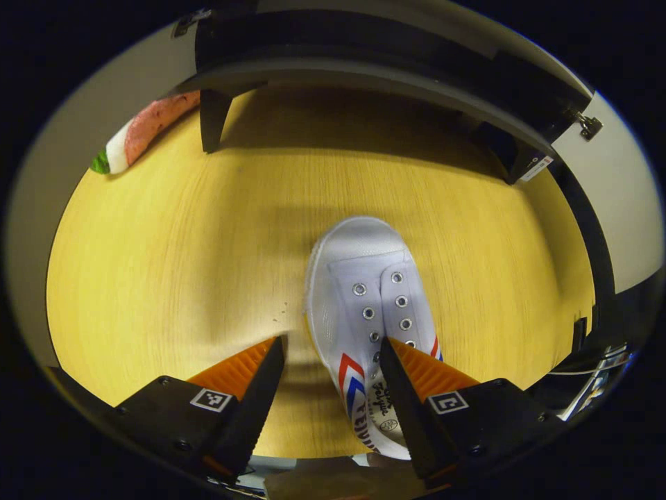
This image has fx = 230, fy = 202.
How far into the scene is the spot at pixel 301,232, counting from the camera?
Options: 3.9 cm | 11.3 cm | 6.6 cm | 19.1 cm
19.1 cm
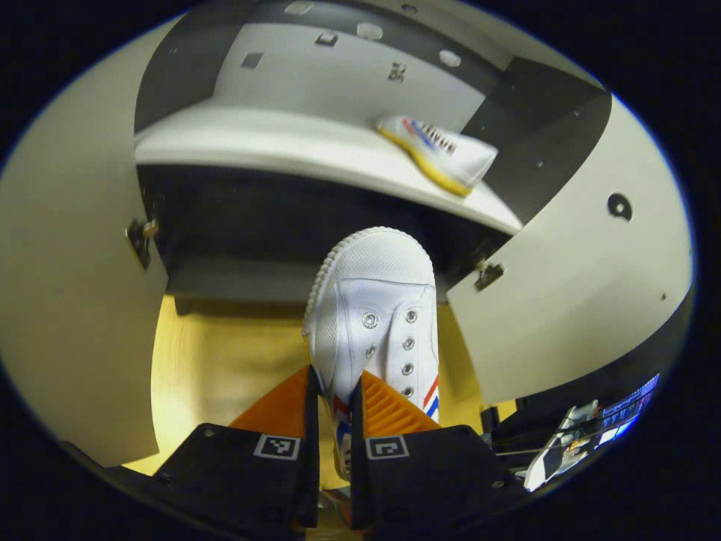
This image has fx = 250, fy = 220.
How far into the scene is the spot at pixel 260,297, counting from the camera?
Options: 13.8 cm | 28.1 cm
28.1 cm
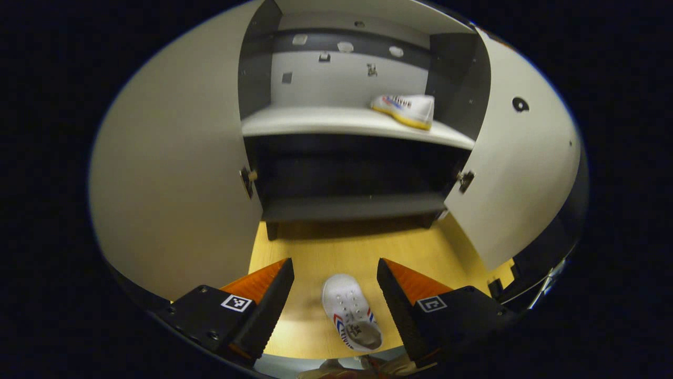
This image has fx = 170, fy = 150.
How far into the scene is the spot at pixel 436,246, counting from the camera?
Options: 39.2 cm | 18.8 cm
39.2 cm
